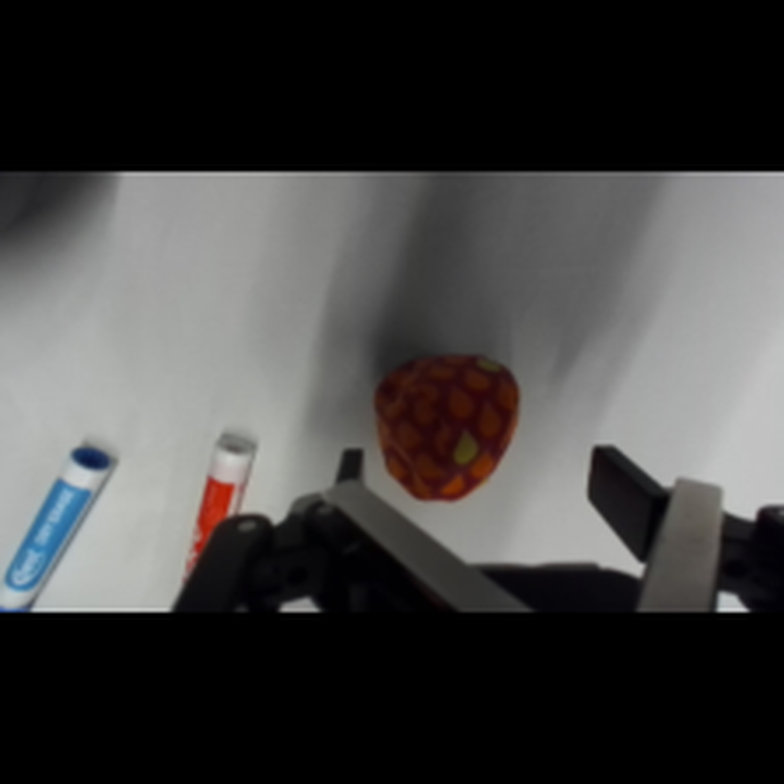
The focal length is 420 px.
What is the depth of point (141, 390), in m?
0.198
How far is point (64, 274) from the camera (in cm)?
18.3
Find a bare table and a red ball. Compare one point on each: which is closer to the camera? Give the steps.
Bare table: at (211, 281), depth ≈ 18.8 cm
Red ball: at (449, 425), depth ≈ 15.8 cm
Comparison: 15.8 < 18.8
Closer to the camera: red ball
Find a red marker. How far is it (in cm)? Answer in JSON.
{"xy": [222, 491], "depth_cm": 20.0}
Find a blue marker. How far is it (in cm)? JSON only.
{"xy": [57, 526], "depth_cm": 19.9}
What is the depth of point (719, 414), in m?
0.224
